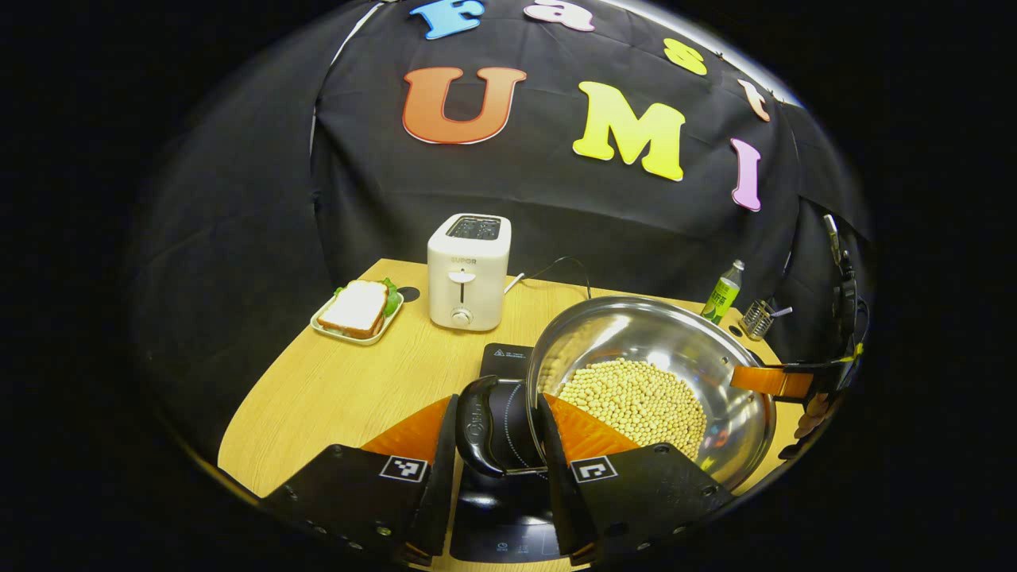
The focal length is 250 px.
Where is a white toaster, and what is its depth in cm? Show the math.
Pixel: (467, 270)
Endpoints: (428, 268), (505, 275)
Apparent size = √((505 − 428)² + (275 − 268)²) = 77 px
Physical size ≈ 11.1 cm
Distance from the camera = focal length × physical size ÷ apparent size = 250 × 11.1 ÷ 77 = 36.0 cm
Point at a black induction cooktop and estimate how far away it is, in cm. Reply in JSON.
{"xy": [502, 359], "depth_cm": 30.5}
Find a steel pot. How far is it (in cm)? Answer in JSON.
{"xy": [675, 334], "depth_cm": 23.5}
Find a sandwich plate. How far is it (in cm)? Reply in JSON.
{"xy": [357, 310], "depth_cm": 34.5}
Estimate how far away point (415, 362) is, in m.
0.328
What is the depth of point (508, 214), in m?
0.613
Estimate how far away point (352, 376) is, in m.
0.279
